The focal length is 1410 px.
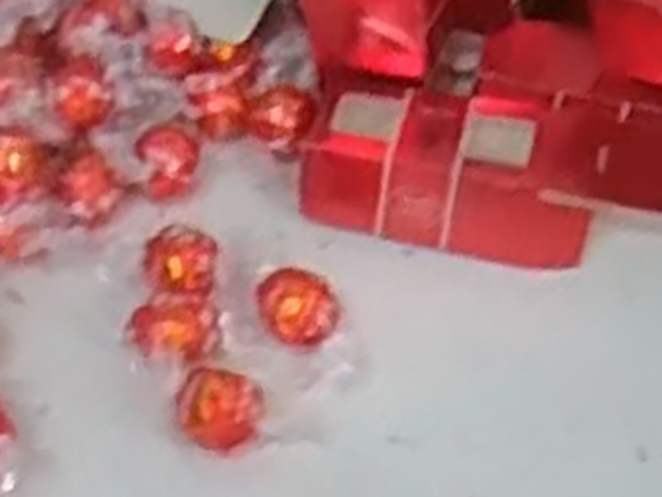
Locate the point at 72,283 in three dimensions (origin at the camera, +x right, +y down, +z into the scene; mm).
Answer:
(-99, 13, 538)

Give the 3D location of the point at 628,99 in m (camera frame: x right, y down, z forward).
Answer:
(0.116, -0.058, 0.556)

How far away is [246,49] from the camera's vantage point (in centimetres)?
59.9

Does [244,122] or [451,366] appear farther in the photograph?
[244,122]

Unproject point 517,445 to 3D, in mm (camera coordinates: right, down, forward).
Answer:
(65, 69, 493)

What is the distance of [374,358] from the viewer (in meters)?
0.52

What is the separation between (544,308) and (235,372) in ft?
0.41

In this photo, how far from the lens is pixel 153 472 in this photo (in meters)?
0.48

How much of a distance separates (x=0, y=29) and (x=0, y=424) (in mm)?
167

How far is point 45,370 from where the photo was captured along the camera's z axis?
1.688ft

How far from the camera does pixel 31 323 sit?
1.732 feet

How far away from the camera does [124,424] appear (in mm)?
497

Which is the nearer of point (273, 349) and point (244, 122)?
point (273, 349)

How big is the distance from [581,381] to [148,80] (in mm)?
205

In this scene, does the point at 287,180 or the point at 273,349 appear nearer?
the point at 273,349

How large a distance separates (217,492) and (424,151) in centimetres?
15.4

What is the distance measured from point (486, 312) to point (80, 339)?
15.4 cm

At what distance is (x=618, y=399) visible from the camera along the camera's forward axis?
0.50 meters

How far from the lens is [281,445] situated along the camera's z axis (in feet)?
1.60

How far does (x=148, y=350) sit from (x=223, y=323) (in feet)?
0.11

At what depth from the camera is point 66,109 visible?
1.801 feet
